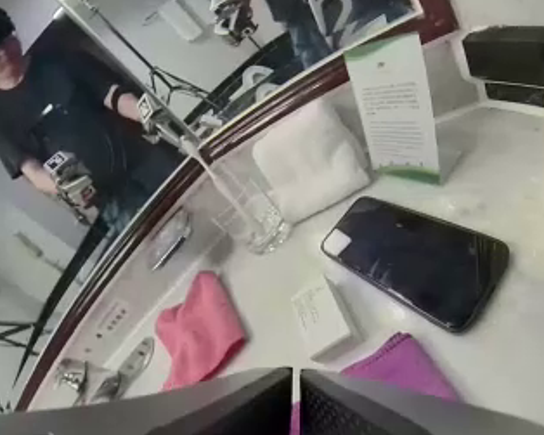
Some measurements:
Between the soap located at x=319, y=319 and the spot at x=435, y=56, what's the distance? I need it in mm.
311
How far off is the spot at x=465, y=347 from whoever took this picture? I need it in mm.
138
From the camera's point of view, how much farther is the spot at x=284, y=201 than the soap located at x=319, y=319? I need it in mm.
143
The spot at x=286, y=397 and the spot at x=435, y=56: which one is nearer to the camera?
spot at x=286, y=397
